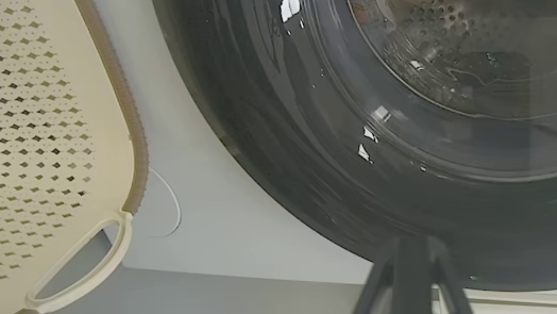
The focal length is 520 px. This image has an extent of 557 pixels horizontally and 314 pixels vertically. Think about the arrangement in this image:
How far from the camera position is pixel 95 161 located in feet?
1.66

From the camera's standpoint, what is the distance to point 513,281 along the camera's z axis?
38.0cm

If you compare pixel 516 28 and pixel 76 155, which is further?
pixel 76 155

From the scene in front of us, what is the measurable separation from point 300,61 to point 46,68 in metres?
0.22

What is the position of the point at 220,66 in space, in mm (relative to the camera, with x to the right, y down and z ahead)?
(-39, -64, 392)

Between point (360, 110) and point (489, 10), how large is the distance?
125 millimetres

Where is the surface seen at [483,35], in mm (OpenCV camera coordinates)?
(149, -91, 361)

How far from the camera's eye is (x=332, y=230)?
42.7 cm

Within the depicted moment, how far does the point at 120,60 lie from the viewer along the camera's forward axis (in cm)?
47.7

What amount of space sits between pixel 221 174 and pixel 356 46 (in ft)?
0.60

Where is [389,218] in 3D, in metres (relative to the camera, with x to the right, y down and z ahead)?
(0.087, 0.050, 0.407)

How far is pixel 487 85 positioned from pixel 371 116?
0.312 ft

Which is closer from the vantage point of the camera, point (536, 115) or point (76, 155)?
point (536, 115)

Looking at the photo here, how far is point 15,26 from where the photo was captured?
466mm

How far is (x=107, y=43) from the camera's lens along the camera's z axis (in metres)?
0.46

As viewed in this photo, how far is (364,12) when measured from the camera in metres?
0.39

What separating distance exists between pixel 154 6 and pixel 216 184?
0.18 meters

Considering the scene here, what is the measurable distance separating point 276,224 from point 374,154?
0.15m

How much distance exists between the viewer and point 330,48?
1.309 feet

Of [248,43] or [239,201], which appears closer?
[248,43]

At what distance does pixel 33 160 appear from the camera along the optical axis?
525mm
